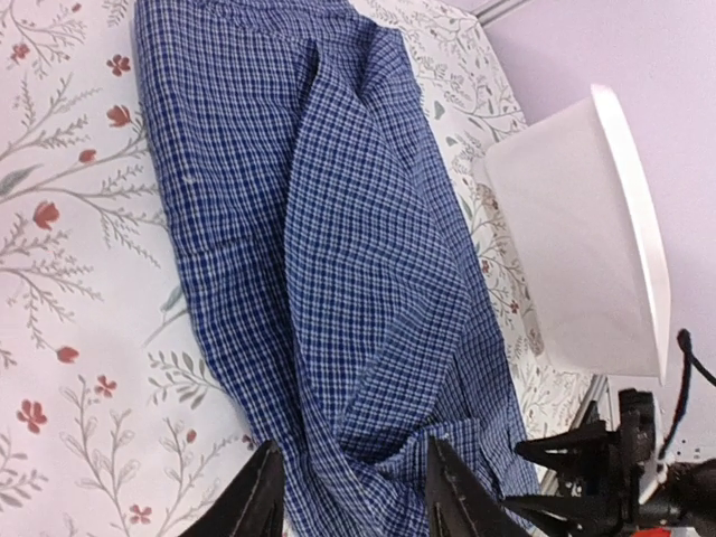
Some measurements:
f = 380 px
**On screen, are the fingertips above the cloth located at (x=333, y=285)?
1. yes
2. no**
2.

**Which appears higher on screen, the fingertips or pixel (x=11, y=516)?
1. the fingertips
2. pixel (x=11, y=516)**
1.

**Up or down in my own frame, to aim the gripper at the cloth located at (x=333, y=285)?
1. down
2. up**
1.

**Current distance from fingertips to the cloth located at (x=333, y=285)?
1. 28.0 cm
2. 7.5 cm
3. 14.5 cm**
3.

